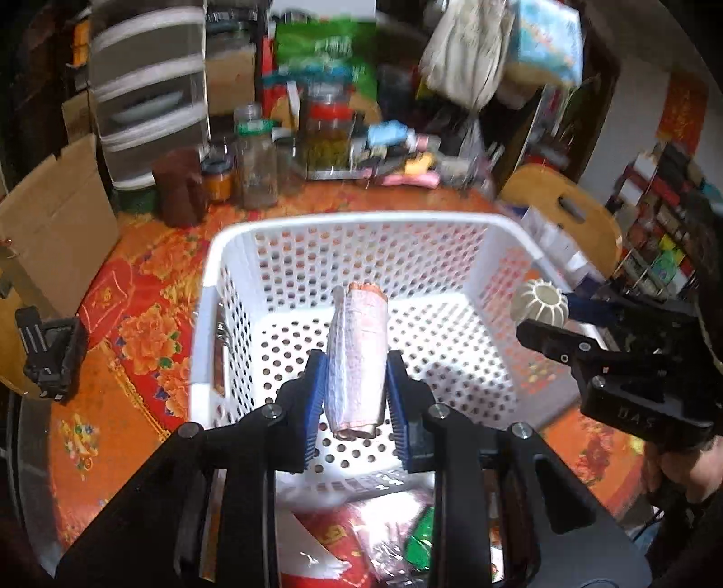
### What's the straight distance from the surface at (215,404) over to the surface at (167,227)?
Approximately 40.4 cm.

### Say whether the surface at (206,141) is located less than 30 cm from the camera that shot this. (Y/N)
N.

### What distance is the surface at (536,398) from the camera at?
Approximately 22.9 cm.

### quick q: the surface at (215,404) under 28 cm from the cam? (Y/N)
Y.

